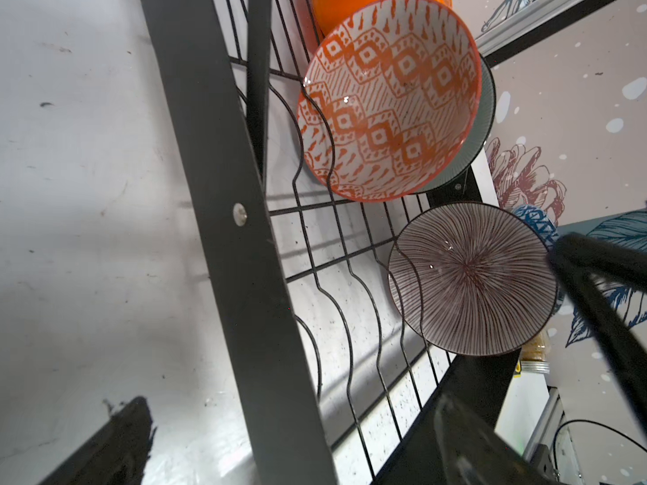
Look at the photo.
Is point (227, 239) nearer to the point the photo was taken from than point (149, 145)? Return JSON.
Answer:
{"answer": true}
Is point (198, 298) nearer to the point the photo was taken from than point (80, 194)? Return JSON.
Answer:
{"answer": false}
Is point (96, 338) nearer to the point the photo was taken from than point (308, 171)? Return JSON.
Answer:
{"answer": true}
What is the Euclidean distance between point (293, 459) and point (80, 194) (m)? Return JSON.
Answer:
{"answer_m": 0.137}
